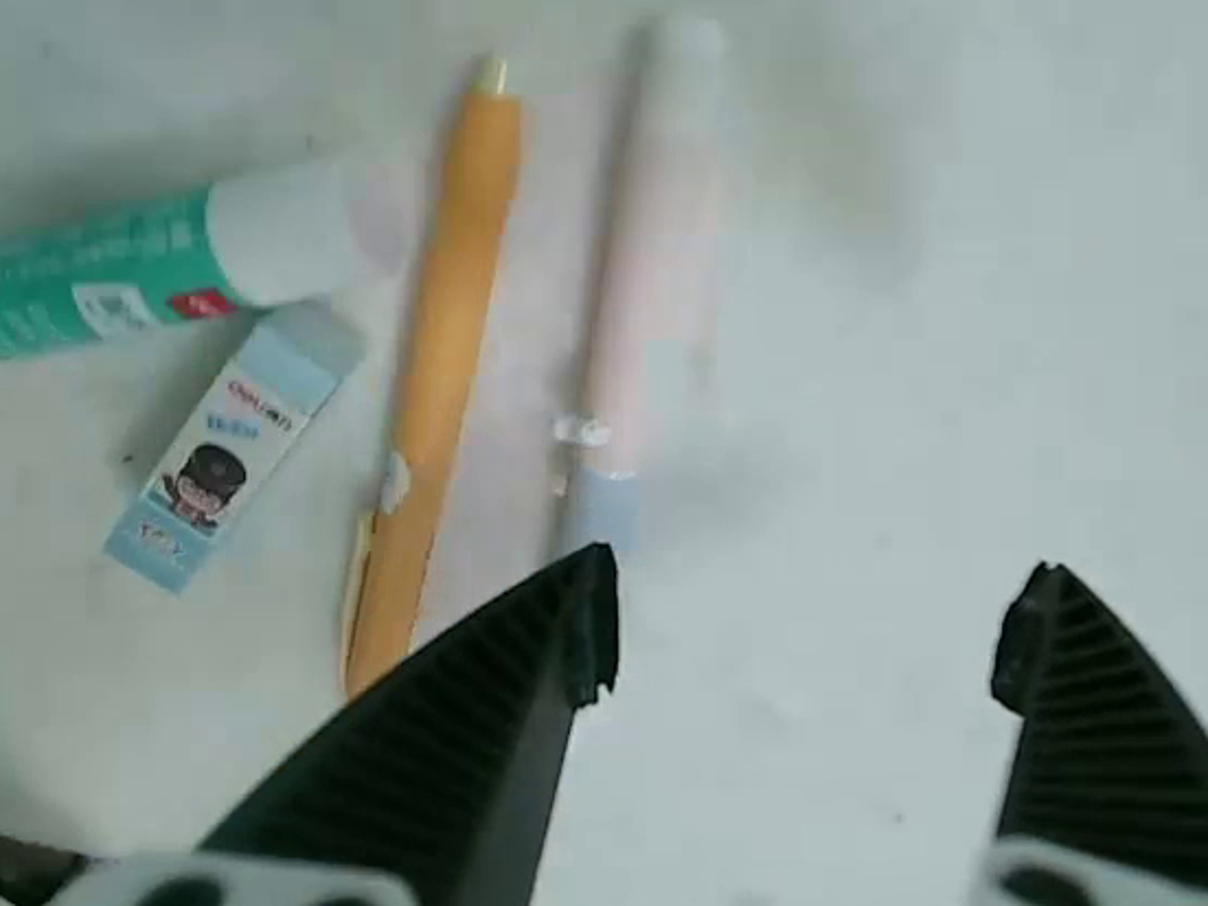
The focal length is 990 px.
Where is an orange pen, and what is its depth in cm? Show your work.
Location: (439, 338)
Edges: (397, 373), (475, 389)
Size in the image = √((475 − 397)² + (389 − 373)²) = 80 px
Actual size ≈ 1.4 cm
Distance from the camera = focal length × actual size ÷ size in the image = 990 × 1.4 ÷ 80 = 17.3 cm
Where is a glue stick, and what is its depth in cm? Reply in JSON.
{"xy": [145, 273], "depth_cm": 14.8}
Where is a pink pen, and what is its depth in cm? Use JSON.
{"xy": [647, 273], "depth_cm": 16.2}
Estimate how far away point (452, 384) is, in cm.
16.7
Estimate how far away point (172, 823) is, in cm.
22.9
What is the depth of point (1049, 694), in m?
0.101
